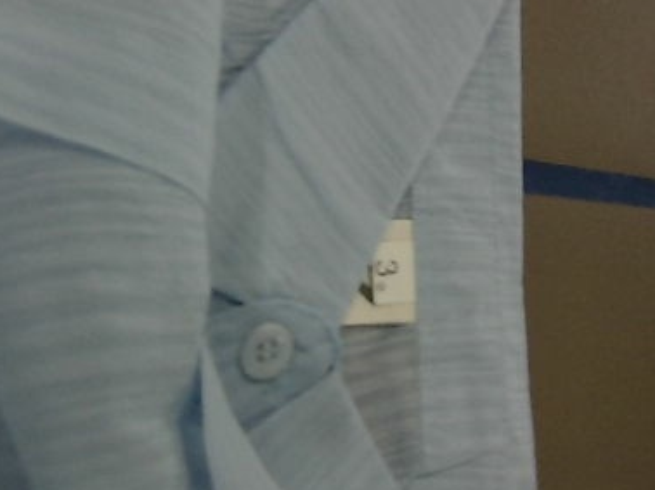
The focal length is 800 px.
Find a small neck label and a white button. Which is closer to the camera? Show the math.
Small neck label: at (390, 288), depth ≈ 19.5 cm
White button: at (267, 350), depth ≈ 17.2 cm
Compare the depths: 17.2 < 19.5
Closer: white button
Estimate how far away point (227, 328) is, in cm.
16.8
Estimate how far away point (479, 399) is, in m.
0.204
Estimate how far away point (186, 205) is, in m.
0.151
